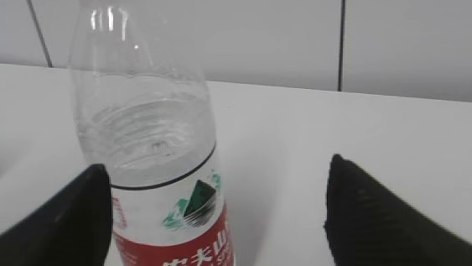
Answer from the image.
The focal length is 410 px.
lateral correction for the bottle @ (161, 191): left
the bottle @ (161, 191) depth from viewpoint (m): 0.178
